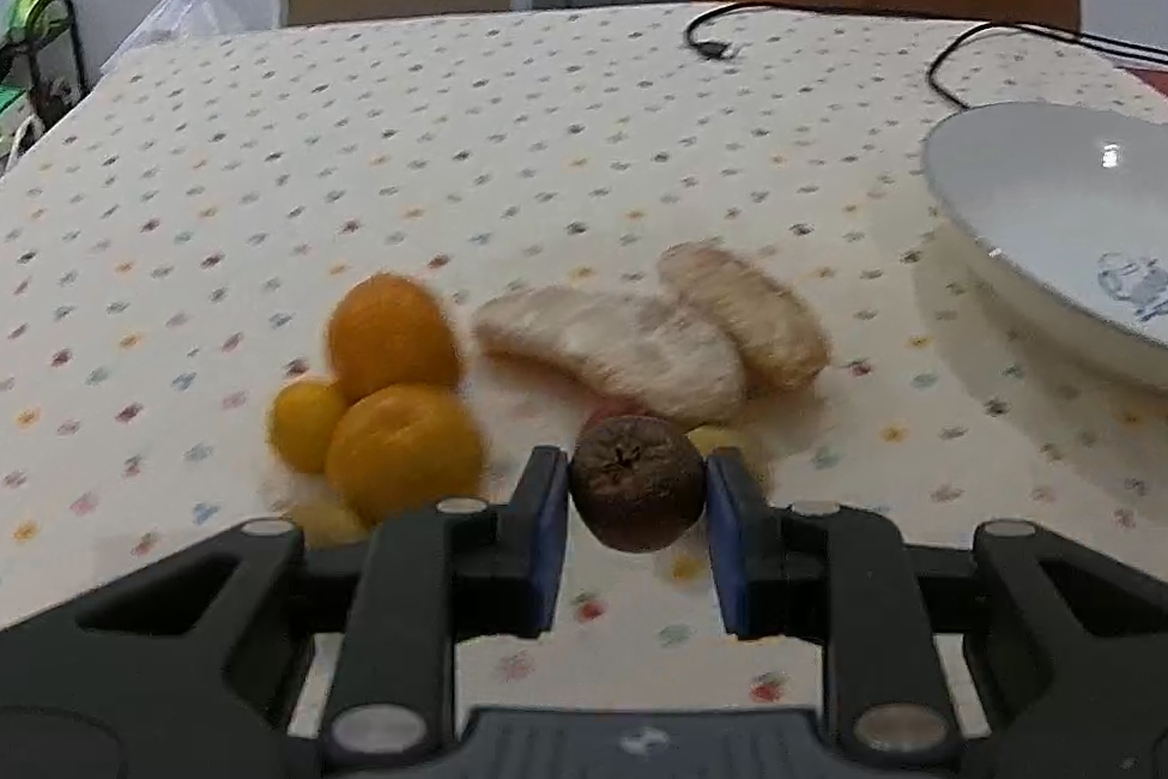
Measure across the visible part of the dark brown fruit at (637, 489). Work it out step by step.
True size: about 2.3 cm
Opposite edges: (637, 416), (637, 551)
Size in pixels = 551 - 416 = 135 px
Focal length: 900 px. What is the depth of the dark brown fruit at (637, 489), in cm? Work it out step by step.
Distance from the camera = focal length * true size / size in pixels = 900 * 2.3 / 135 = 15.3 cm
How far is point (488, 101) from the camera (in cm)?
46.1
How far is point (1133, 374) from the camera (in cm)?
26.2
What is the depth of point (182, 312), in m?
0.291
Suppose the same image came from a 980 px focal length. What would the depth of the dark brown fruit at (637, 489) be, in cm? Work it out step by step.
Distance from the camera = focal length * true size / size in pixels = 980 * 2.3 / 135 = 16.7 cm
